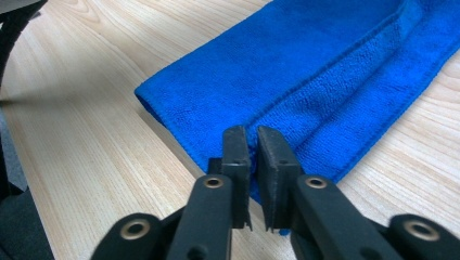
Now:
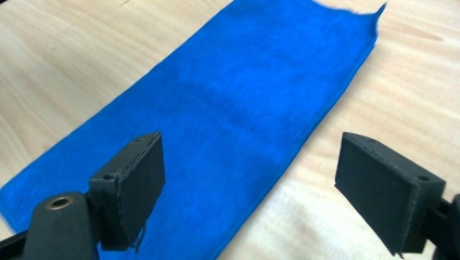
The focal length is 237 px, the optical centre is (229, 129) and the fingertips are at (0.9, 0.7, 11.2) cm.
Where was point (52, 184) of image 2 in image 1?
[184, 85]
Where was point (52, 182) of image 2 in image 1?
[184, 83]
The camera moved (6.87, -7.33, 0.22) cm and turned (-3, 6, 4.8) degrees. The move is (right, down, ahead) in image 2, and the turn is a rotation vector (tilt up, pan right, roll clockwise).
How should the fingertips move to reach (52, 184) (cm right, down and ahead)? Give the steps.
In image 1: (184, 85)
Lens distortion: small
With the camera's turn undone = (184, 85) rotated by (3, -6, -4.8) degrees = (153, 76)
Disparity in y = 76 - 184 = -108 px
Pixels from centre = 76 - 129 = -53 px
Depth = (focal length * move down - pixels from centre * move ahead) / disparity = (237 * (-7.33) - (-53) * 0.22) / (-108) = (-1737.21 - (-11.66)) / (-108) = -1725.55 / (-108) = 16.0 cm
Right of the camera ~ -12.1 cm
Down from the camera ~ 3.8 cm
Offset = (right, down, depth) - fingertips = (-12.1, 3.8, 16.0) - (0.9, 0.7, 11.2) = (-13.0, 3.1, 4.8) cm
Between the fingers? no
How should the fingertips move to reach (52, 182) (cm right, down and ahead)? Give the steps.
In image 1: (184, 83)
Lens distortion: small
With the camera's turn undone = (184, 83) rotated by (3, -6, -4.8) degrees = (153, 74)
Disparity in y = 74 - 182 = -108 px
Pixels from centre = 74 - 129 = -55 px
Depth = (focal length * move down - pixels from centre * move ahead) / disparity = (237 * (-7.33) - (-55) * 0.22) / (-108) = (-1737.21 - (-12.1)) / (-108) = -1725.11 / (-108) = 16.0 cm
Right of the camera ~ -12.1 cm
Down from the camera ~ 3.6 cm
Offset = (right, down, depth) - fingertips = (-12.1, 3.6, 16.0) - (0.9, 0.7, 11.2) = (-13.0, 2.9, 4.8) cm
Between the fingers? no
